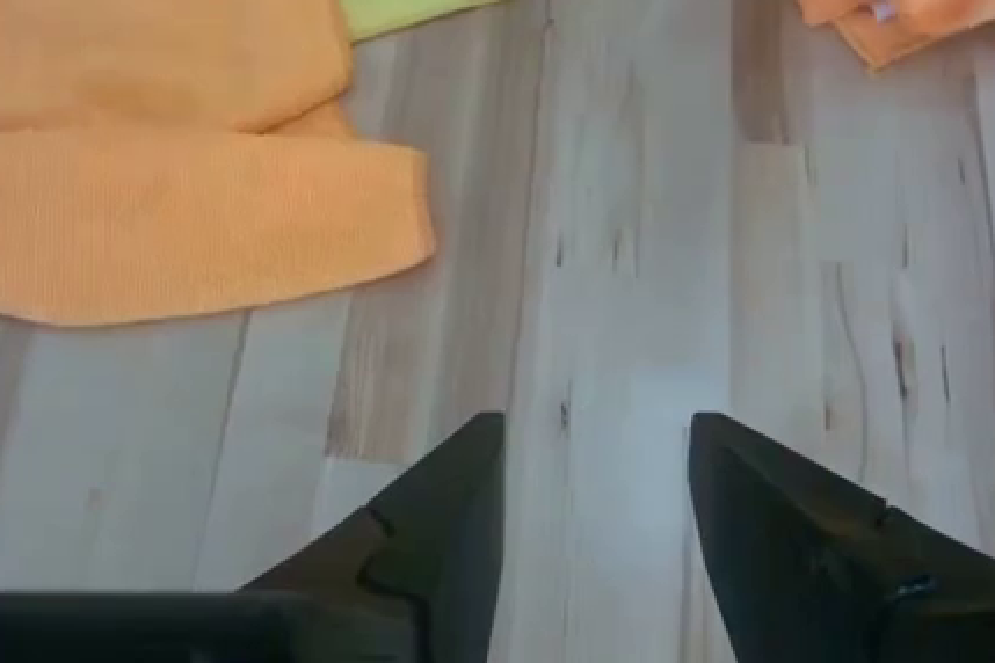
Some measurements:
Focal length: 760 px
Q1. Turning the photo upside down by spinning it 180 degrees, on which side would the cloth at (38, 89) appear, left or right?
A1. right

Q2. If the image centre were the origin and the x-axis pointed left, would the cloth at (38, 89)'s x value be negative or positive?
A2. positive

